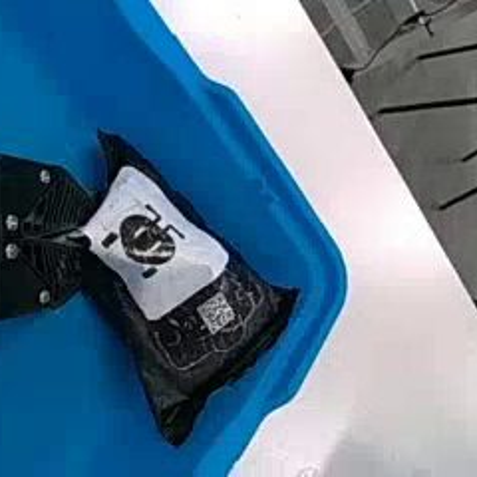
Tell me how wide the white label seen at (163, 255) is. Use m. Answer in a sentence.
Width-wise, the white label seen at (163, 255) comes in at 0.039 m.

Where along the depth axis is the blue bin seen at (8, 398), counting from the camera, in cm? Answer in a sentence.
The distance from the camera to the blue bin seen at (8, 398) is 18.4 cm.

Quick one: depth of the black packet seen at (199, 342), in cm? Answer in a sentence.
From the lens, the black packet seen at (199, 342) is about 19.2 cm away.

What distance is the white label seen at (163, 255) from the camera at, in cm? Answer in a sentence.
Relative to the camera, the white label seen at (163, 255) sits at a depth of 18.9 cm.

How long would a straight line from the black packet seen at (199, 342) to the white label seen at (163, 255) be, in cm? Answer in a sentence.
Measured in 3D, the distance from the black packet seen at (199, 342) to the white label seen at (163, 255) is 4.2 cm.

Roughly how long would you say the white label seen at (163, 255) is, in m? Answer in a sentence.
The real-world length of the white label seen at (163, 255) comes to approximately 0.056 m.

